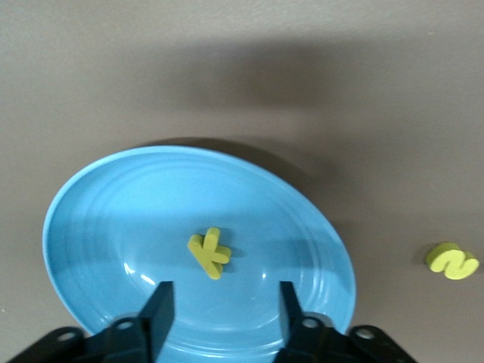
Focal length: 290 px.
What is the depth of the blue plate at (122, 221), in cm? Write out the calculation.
Actual size ~ 18.3 cm
Opposite edges: (44, 254), (347, 254)
Size in the image = 347 - 44 = 303 px
Distance from the camera = focal length * actual size / size in the image = 290 * 18.3 / 303 = 17.5 cm
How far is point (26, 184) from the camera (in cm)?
19.5
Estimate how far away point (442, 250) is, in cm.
17.4
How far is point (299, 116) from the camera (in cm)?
15.3
